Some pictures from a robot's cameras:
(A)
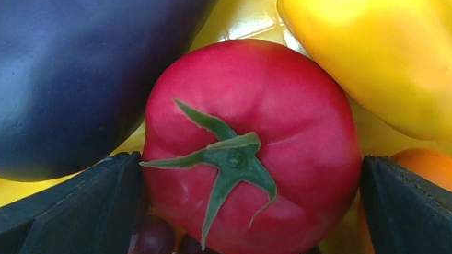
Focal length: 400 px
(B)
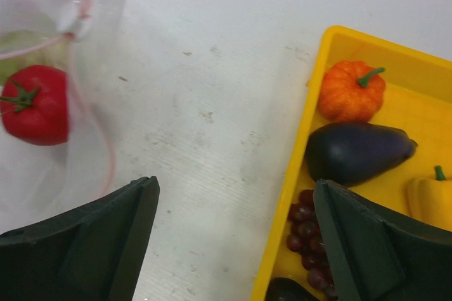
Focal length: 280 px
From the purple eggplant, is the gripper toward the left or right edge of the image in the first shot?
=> Right.
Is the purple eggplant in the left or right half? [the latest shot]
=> Right.
